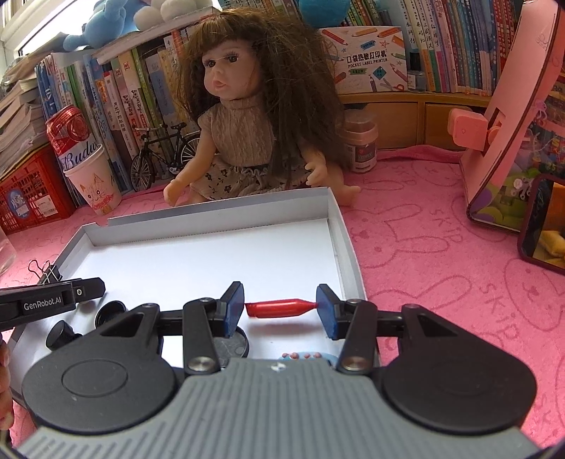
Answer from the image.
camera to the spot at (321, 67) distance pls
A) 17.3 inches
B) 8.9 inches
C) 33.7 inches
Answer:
B
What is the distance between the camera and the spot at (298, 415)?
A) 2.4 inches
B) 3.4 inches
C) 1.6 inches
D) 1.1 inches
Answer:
C
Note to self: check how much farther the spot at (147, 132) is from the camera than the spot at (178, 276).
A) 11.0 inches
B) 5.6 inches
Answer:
B
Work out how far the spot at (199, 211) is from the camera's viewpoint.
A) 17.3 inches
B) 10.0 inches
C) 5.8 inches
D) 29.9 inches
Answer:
B
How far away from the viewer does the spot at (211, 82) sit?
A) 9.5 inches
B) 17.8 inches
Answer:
A
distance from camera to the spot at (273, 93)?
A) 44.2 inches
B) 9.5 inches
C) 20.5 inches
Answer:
B
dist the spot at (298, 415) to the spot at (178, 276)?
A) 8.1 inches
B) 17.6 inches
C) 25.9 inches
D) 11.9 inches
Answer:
A
